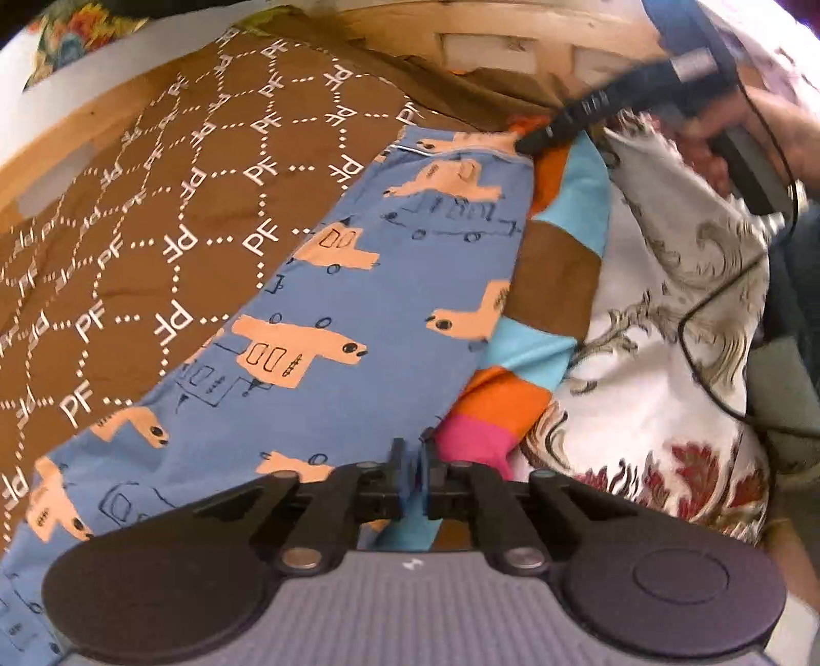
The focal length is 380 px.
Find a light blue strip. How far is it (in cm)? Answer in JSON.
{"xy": [539, 357], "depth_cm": 18.8}
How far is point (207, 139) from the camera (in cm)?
29.1
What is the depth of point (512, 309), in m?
0.205
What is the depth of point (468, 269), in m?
0.223
